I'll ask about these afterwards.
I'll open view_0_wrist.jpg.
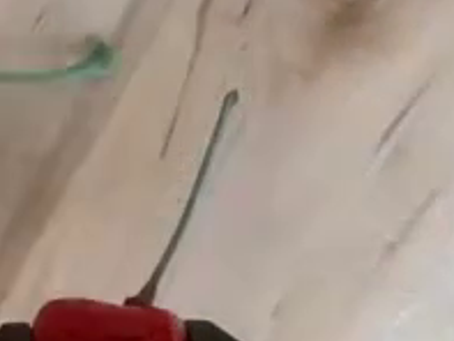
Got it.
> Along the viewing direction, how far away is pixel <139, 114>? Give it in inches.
Estimated at 4.8 in.
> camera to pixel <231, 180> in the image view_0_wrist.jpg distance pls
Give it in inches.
The camera is 5.0 in from pixel <231, 180> in the image view_0_wrist.jpg.
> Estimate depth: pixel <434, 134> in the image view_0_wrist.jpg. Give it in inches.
Pixel <434, 134> in the image view_0_wrist.jpg sits about 5.3 in away.
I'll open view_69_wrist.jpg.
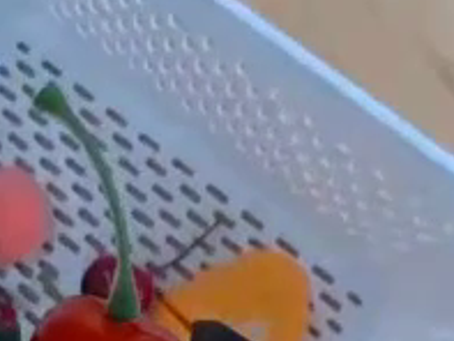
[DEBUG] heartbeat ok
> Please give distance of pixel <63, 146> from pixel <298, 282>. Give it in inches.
Just about 3.5 in.
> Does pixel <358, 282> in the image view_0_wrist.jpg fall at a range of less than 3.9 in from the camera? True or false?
false
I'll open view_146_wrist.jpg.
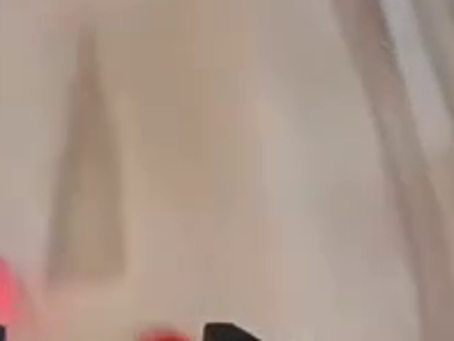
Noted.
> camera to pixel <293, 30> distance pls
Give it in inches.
Estimated at 10.8 in.
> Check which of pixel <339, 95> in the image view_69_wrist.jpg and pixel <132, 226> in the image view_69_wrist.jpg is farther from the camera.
Pixel <132, 226> in the image view_69_wrist.jpg is the more distant one.
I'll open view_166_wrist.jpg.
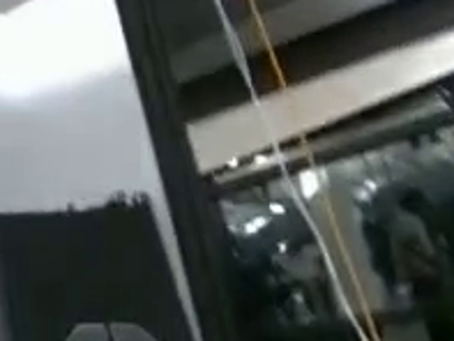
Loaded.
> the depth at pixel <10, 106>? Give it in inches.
I'd estimate 145.0 in.
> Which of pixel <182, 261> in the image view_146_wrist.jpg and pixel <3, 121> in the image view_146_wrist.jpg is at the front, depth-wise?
Pixel <182, 261> in the image view_146_wrist.jpg is closest.
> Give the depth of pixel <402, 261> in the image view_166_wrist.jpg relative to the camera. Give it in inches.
About 145.6 in from the camera.
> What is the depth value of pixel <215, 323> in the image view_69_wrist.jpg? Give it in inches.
It's 4.2 in away.
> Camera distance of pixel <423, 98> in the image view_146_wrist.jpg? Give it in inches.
Roughly 9.7 in.
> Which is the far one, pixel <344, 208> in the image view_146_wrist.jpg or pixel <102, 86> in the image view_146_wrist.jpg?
Pixel <102, 86> in the image view_146_wrist.jpg is the farther one.
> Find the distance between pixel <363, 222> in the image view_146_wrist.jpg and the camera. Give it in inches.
Maybe 9.2 in.
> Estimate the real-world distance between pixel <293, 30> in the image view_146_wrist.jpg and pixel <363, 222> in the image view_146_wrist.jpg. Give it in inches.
Around 3.0 in.
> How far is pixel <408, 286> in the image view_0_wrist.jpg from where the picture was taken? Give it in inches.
That's 5.5 in.
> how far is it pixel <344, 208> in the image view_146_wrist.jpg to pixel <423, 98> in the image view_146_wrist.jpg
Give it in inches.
Approximately 1.6 in.
